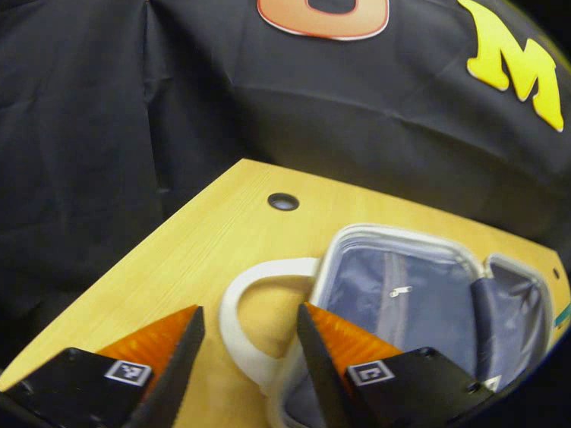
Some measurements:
| straight-line distance point (245,57) to the light wooden tabletop located at (197,258) | 41.6cm. |
| straight-line distance point (159,47) to point (153,131) | 22.6cm. |
| straight-line distance point (342,206) to point (406,88) | 27.8cm. |
| straight-line distance point (114,59) to point (170,366) | 57.0cm. |
| closer one (point (159,47), the light wooden tabletop located at (197,258)) | The light wooden tabletop located at (197,258). |
| distance camera to point (153,131) | 45.6cm. |
